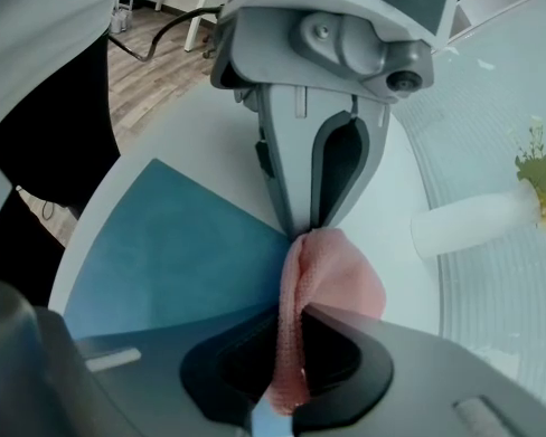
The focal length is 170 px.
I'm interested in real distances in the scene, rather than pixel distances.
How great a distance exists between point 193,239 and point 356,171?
11.4 cm

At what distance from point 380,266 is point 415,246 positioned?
0.520ft

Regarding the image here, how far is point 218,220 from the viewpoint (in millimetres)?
107

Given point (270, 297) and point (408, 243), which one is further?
point (408, 243)

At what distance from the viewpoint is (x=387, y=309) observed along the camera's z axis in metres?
0.181

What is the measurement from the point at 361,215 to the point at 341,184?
116mm

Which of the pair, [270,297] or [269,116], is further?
[270,297]

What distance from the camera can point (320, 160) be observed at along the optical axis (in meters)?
0.089

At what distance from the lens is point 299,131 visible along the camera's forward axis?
7.6cm

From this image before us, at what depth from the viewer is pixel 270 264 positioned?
11.6 cm

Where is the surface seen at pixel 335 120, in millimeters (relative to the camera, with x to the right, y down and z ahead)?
(32, -53, 79)

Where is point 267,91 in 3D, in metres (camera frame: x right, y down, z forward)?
(-0.003, -0.054, 0.062)

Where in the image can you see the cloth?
(339, 275)

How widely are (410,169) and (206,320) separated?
61.0 centimetres

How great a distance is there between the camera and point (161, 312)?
76 mm

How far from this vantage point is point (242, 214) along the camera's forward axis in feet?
0.382

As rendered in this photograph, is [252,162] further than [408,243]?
No

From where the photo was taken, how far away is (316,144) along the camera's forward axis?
0.083m
